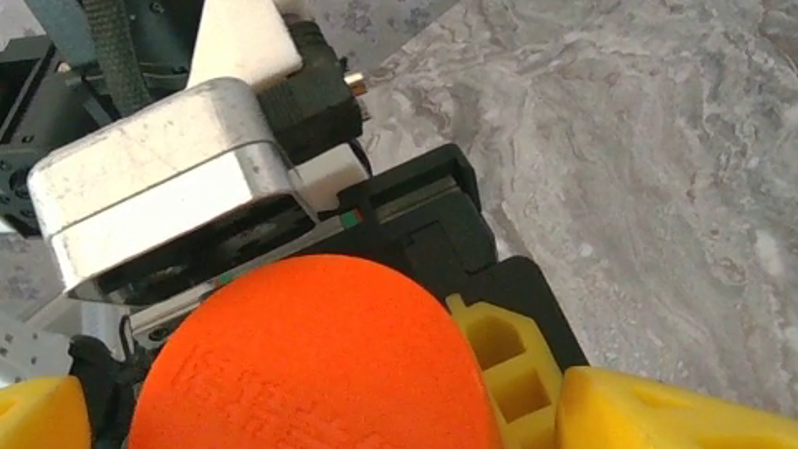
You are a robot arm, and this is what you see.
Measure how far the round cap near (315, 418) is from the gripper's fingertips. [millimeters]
It measures 10 mm.

